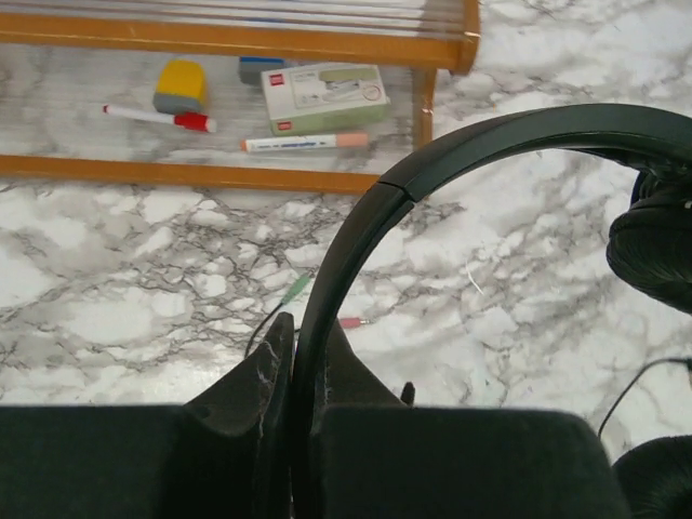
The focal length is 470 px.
camera proximity the point at (x=388, y=222) vs the point at (x=581, y=159)	The point at (x=388, y=222)
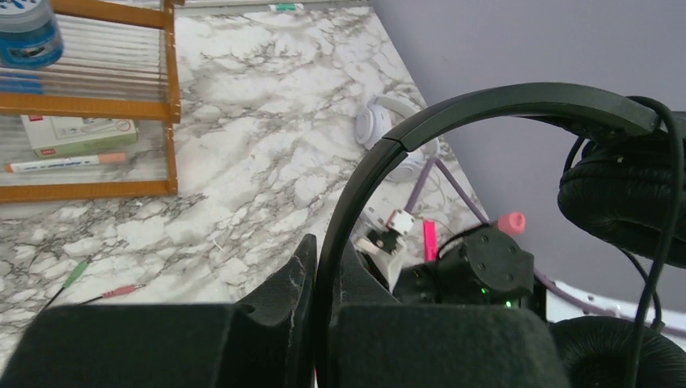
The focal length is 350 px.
camera proximity the point at (x=522, y=149) vs the point at (x=549, y=18)	The point at (x=549, y=18)
